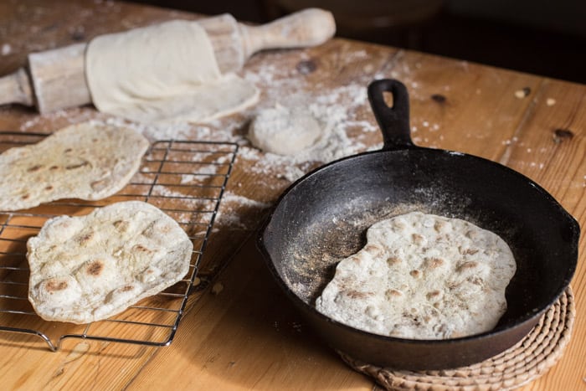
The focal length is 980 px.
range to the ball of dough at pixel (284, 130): 40 in
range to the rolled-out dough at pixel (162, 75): 44 in
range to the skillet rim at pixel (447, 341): 28 in
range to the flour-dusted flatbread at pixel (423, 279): 32 in
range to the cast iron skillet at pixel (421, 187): 36 in
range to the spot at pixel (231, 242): 36 in
